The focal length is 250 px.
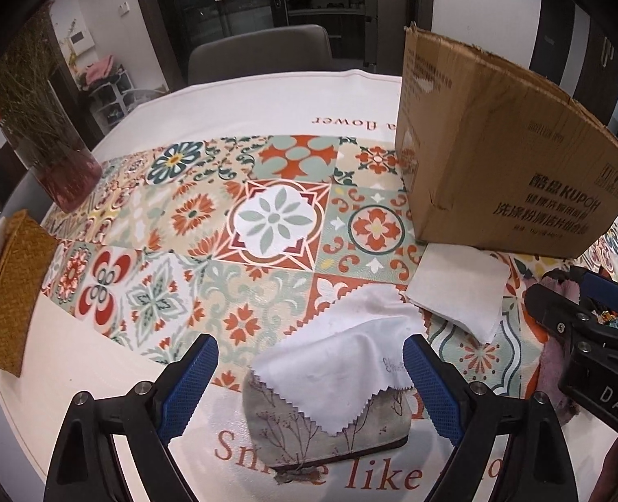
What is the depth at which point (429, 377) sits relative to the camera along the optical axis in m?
0.078

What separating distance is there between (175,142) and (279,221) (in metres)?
0.270

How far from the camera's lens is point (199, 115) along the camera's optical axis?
15.18 inches

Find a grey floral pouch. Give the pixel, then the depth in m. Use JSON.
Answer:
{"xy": [326, 435], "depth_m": 0.122}

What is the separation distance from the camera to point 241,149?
0.976 feet

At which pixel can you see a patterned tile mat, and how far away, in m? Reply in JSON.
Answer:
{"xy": [232, 220], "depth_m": 0.229}

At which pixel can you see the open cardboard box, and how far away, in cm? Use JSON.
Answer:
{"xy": [505, 155], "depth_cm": 10.6}

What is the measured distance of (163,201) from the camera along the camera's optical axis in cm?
26.2

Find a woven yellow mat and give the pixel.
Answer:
(12, 293)

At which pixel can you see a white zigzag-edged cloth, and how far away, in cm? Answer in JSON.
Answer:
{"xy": [338, 370], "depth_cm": 12.8}

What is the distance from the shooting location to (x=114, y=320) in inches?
7.27

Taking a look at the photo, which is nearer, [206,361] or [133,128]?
[206,361]

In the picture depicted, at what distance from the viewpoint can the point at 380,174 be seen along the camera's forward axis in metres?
0.249

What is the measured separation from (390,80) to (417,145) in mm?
372

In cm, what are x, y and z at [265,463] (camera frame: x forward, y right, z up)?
(11.4, -2.8, -13.4)

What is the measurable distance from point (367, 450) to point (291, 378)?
69mm

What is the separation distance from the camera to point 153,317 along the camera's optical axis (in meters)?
0.184

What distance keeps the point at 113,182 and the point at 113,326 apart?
0.273m

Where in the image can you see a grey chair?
(260, 53)

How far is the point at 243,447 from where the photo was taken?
128 millimetres

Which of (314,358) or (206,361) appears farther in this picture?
(314,358)

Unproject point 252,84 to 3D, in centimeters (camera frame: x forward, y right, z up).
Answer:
(44.5, -12.1, 36.3)

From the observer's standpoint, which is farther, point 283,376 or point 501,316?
point 501,316
